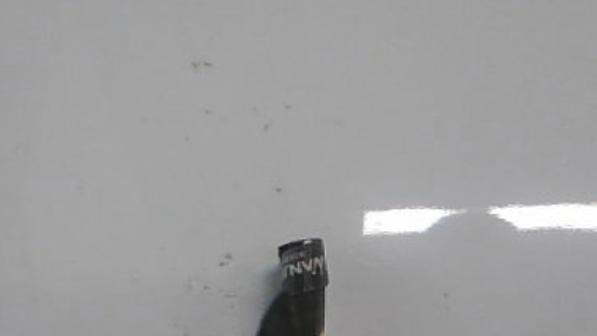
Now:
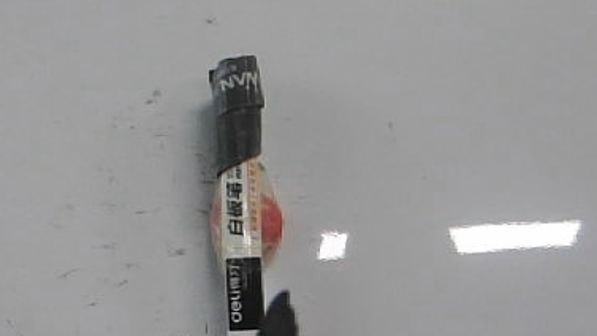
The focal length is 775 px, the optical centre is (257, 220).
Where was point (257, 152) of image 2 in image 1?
[321, 330]
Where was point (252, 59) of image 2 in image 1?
[319, 244]
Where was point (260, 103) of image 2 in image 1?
[325, 282]
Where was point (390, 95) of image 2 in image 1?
[446, 266]
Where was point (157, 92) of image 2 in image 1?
[229, 255]
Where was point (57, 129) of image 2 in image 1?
[138, 287]
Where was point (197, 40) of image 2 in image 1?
[266, 207]
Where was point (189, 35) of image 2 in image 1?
[259, 202]
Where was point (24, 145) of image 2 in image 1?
[108, 300]
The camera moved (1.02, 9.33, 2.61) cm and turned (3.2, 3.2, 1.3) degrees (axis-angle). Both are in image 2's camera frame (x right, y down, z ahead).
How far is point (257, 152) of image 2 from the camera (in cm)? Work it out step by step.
Same point in image 1: (321, 330)
Lens distortion: small
With the camera's turn undone = (321, 330) rotated by (-3.2, -3.2, -1.3) degrees = (281, 373)
Disparity in y = 373 - 152 = 221 px
Pixels from centre = 373 - 220 = 153 px
Depth = (focal length · move down - pixels from centre · move ahead) / disparity = (775 · 9.33 - 153 · 2.61) / 221 = (7230.75 - 399.33) / 221 = 6831.42 / 221 = 30.9 cm
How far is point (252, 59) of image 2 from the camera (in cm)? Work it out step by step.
Same point in image 1: (319, 244)
Lens distortion: small
With the camera's turn undone = (319, 244) rotated by (-3.2, -3.2, -1.3) degrees = (277, 286)
Disparity in y = 286 - 59 = 227 px
Pixels from centre = 286 - 220 = 66 px
Depth = (focal length · move down - pixels from centre · move ahead) / disparity = (775 · 9.33 - 66 · 2.61) / 227 = (7230.75 - 172.26) / 227 = 7058.49 / 227 = 31.1 cm
